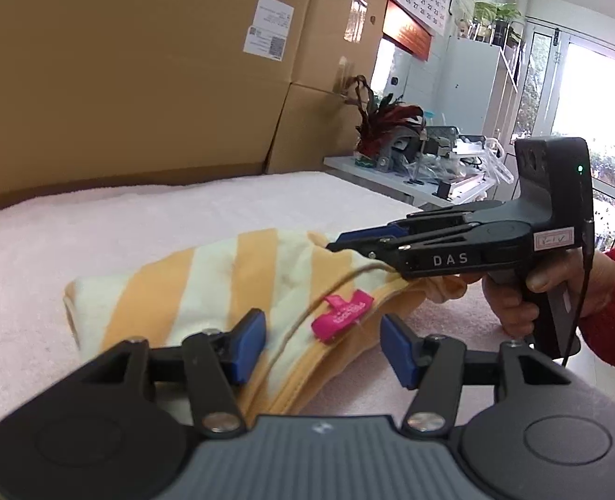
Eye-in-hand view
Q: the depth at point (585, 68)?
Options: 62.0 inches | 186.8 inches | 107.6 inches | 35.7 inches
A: 62.0 inches
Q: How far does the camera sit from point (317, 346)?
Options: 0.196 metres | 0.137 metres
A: 0.137 metres
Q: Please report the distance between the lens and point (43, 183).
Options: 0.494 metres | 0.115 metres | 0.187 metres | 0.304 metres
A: 0.304 metres
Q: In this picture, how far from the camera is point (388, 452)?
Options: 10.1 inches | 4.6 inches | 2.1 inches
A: 2.1 inches
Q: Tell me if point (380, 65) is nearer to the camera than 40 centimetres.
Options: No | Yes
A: No
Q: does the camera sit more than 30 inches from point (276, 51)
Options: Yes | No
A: No
